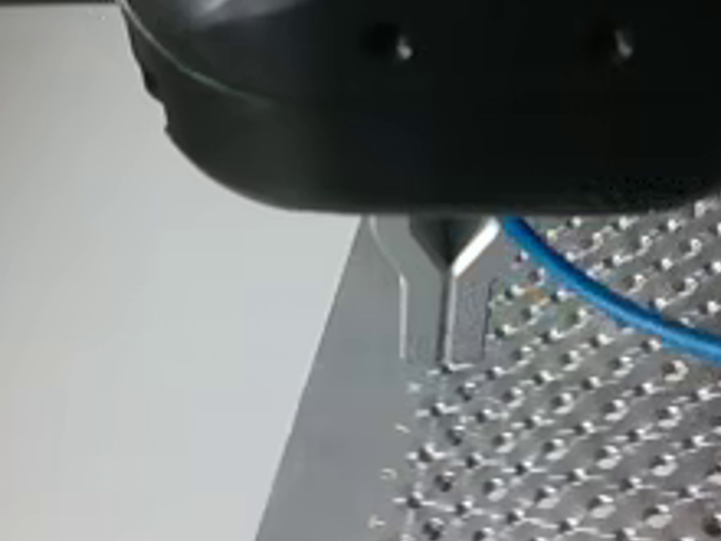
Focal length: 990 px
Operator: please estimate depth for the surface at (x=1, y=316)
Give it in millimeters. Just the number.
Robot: 1455
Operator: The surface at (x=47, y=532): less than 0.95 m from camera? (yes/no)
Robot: no
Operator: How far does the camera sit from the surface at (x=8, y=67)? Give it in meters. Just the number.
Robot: 1.813
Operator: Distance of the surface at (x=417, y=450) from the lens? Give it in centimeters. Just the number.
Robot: 39.9
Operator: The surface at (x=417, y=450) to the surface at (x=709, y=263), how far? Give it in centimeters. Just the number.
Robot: 14.4
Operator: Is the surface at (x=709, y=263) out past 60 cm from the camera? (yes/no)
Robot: no
